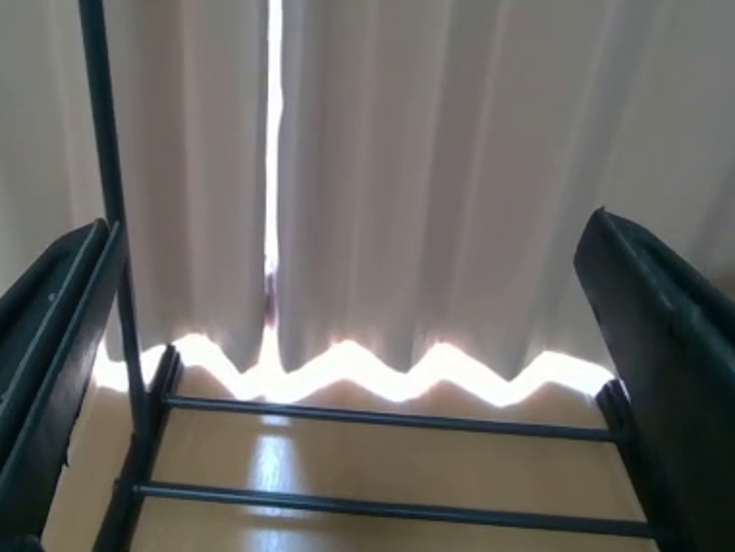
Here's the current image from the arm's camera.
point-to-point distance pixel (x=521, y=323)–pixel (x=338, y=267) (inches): 11.9
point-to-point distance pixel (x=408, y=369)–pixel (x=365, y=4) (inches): 22.6
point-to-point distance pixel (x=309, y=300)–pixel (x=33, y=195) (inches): 17.3
